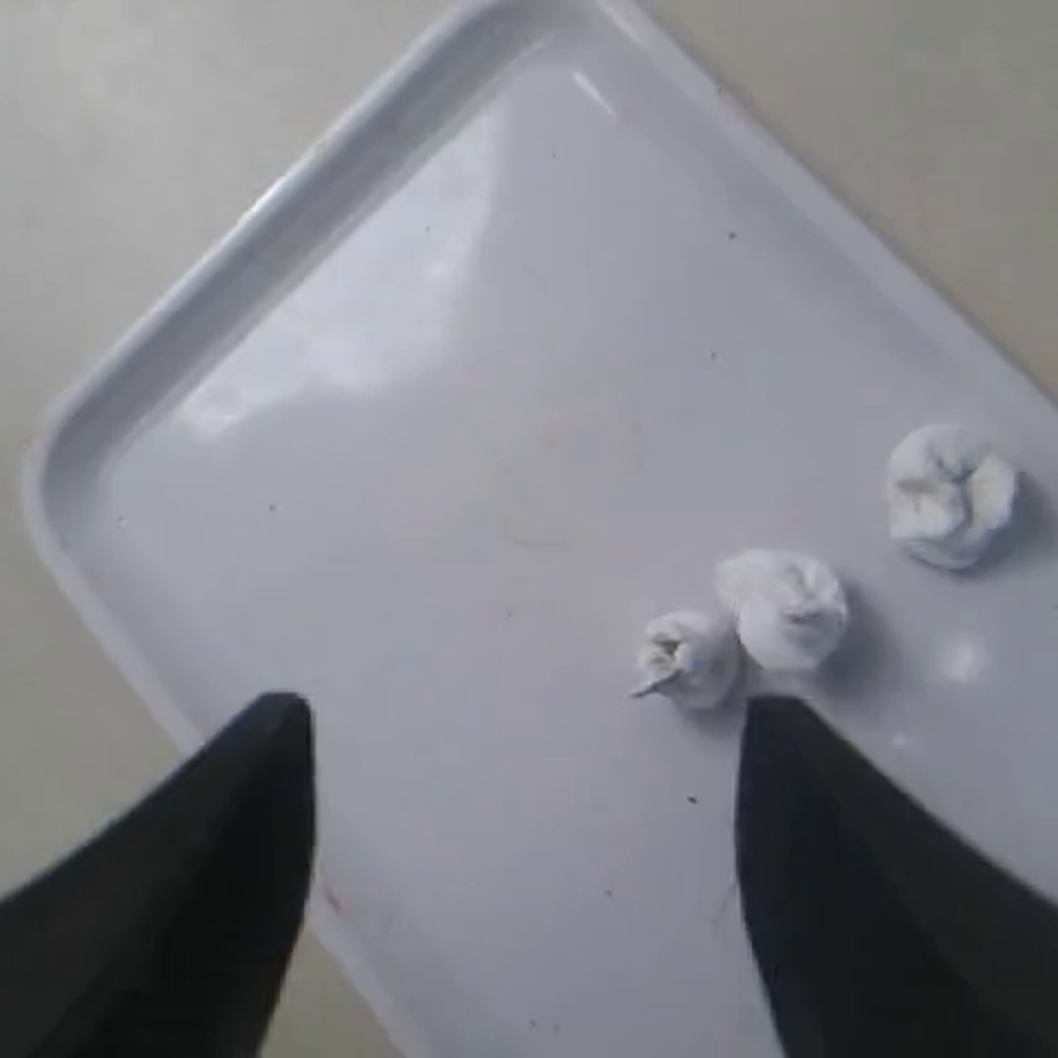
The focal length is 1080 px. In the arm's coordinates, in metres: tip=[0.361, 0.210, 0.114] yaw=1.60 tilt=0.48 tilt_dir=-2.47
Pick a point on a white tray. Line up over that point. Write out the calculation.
White tray: pixel (549, 342)
Going straight down, the gripper lands at: (678, 651)
Offset right in the image ~ -0.032 m
Offset up in the image ~ 0.067 m
Image right, in the arm's axes = (cos(yaw), sin(yaw)) = (cos(1.60), sin(1.60)) = (-0.029, 1.000)
Image up, in the arm's axes = (-sin(yaw), cos(yaw)) = (-1.000, -0.029)
Move = offset right * image right + offset up * image up = -0.032 * (-0.029, 1.000) + 0.067 * (-1.000, -0.029) = (-0.066, -0.034) m
Goal = tip + move = (0.361, 0.210) + (-0.066, -0.034) = (0.295, 0.176) m
Distance to move = sqrt((-0.066)**2 + (-0.034)**2) = 0.074 m
Lined up to begin with (within 0.02 m)? 0.074 >= 0.02, so no
